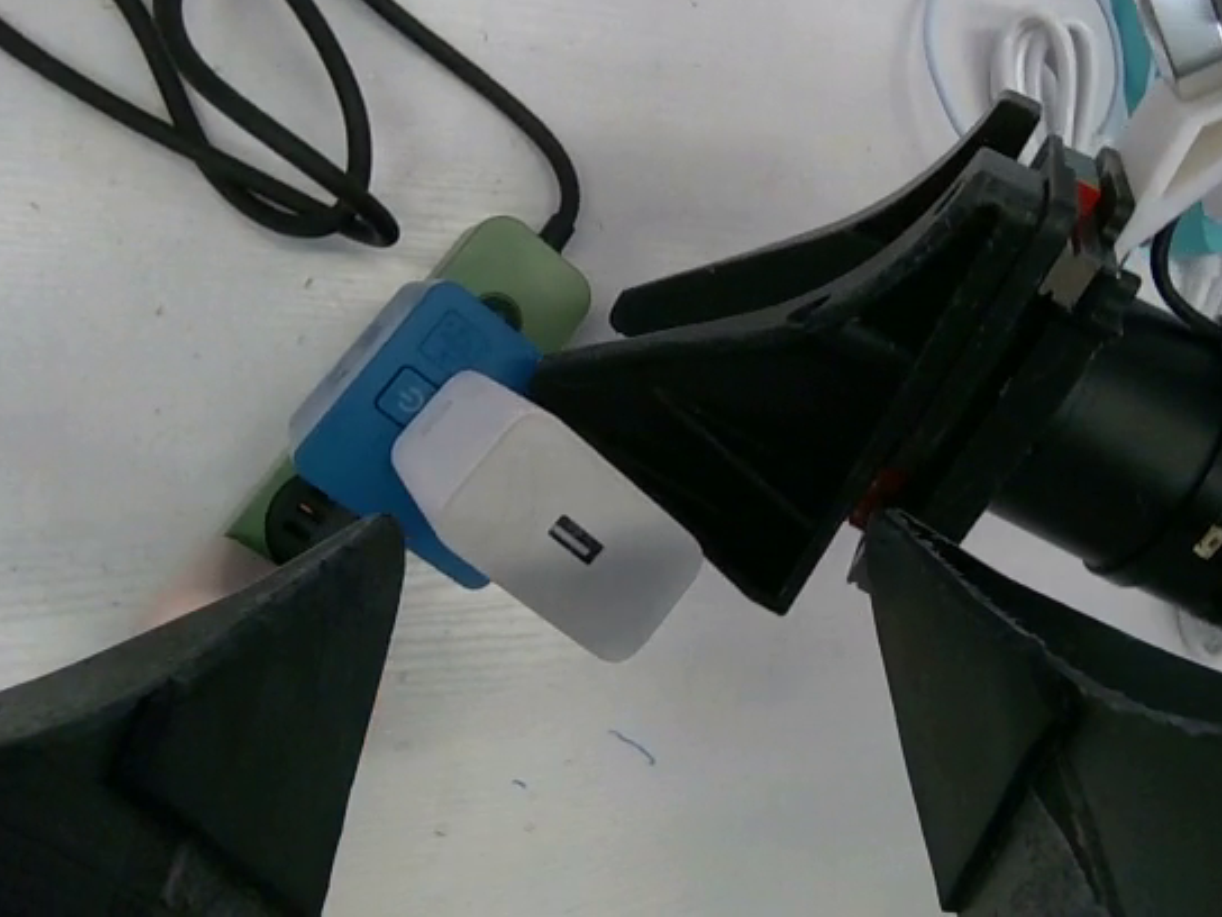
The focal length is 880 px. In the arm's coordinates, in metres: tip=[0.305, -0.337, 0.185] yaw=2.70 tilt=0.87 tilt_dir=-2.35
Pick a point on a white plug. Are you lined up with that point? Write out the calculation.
White plug: pixel (506, 484)
Where the gripper would land if lowered vertically: (475, 438)
Offset right in the picture ≈ -0.018 m (measured in the arm's xy plane; from this camera angle, the point appears right of the landing spot)
Offset up in the picture ≈ 0.006 m (measured in the arm's xy plane; from this camera angle, the point appears below the landing spot)
Picture right, in the arm's axes = (cos(yaw), sin(yaw)) = (cos(2.70), sin(2.70)) = (-0.904, 0.427)
Picture up, in the arm's axes = (-sin(yaw), cos(yaw)) = (-0.427, -0.904)
Move = offset right × picture right + offset up × picture up = -0.018 × (-0.904, 0.427) + 0.006 × (-0.427, -0.904) = (0.014, -0.013) m
Goal = tip + move = (0.305, -0.337) + (0.014, -0.013) = (0.319, -0.350) m
Length of the move = √(0.014² + (-0.013)²) = 0.019 m
Lined up (within 0.02 m)? 0.019 < 0.02, so yes
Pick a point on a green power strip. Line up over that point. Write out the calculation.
Green power strip: pixel (502, 264)
Where the gripper would land if lowered vertically: (475, 438)
Offset right in the picture ≈ 0.004 m
Offset up in the picture ≈ 0.058 m
Picture right, in the arm's axes = (cos(yaw), sin(yaw)) = (cos(2.70), sin(2.70)) = (-0.904, 0.427)
Picture up, in the arm's axes = (-sin(yaw), cos(yaw)) = (-0.427, -0.904)
Move = offset right × picture right + offset up × picture up = 0.004 × (-0.904, 0.427) + 0.058 × (-0.427, -0.904) = (-0.028, -0.051) m
Goal = tip + move = (0.305, -0.337) + (-0.028, -0.051) = (0.277, -0.388) m
Length of the move = √((-0.028)² + (-0.051)²) = 0.058 m
Lined up already (within 0.02 m)? 0.058 ≥ 0.02, so no
